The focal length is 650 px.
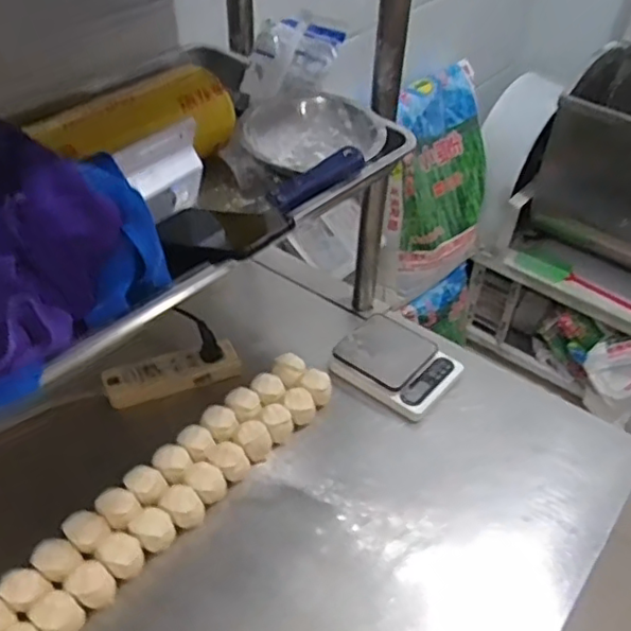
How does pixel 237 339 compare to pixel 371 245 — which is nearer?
pixel 371 245

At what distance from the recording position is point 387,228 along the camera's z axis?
4.932 ft

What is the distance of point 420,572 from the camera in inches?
28.51

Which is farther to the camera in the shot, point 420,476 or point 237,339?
point 237,339

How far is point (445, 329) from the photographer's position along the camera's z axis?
1.708 metres

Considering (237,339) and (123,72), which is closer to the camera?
(123,72)

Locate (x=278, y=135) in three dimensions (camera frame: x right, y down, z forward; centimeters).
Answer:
(-4.2, -21.2, 82.2)

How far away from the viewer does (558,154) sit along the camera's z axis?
5.553ft

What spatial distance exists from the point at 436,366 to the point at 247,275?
0.397 m

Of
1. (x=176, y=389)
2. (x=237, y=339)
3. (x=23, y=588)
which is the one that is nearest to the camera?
(x=23, y=588)

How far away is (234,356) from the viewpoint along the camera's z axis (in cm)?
94.5

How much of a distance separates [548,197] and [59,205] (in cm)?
149.4

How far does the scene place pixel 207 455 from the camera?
81.2 cm

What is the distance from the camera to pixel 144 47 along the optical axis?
0.974 meters

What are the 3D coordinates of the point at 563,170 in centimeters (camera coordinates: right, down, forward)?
(64.4, -36.8, 170.1)

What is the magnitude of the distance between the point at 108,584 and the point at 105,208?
1.348ft

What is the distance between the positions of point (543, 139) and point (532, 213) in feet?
0.694

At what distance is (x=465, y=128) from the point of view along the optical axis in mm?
1596

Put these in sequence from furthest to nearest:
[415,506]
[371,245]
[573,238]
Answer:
[573,238] > [371,245] > [415,506]

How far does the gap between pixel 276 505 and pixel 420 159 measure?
3.094ft

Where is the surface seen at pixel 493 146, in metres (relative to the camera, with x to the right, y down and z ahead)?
(0.489, -0.450, 1.815)

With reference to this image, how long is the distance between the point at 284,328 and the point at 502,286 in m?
0.937

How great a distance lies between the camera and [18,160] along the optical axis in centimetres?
55.2
